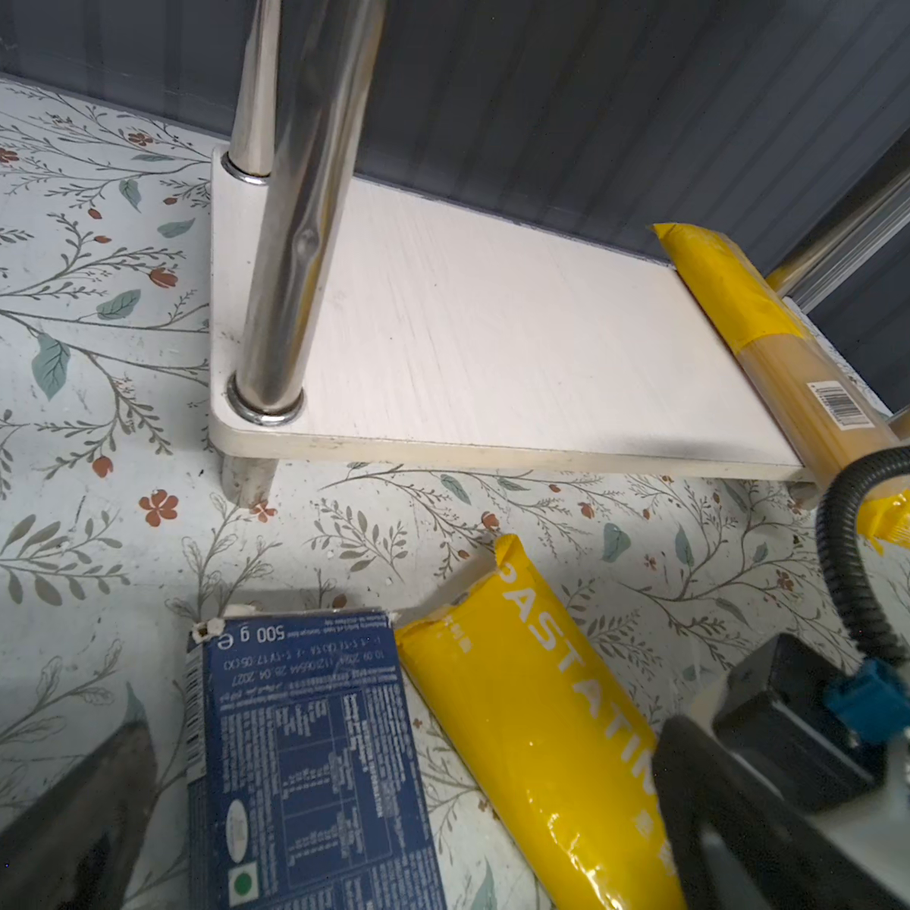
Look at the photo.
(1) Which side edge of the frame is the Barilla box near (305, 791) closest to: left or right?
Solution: left
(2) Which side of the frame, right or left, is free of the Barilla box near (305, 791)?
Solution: right
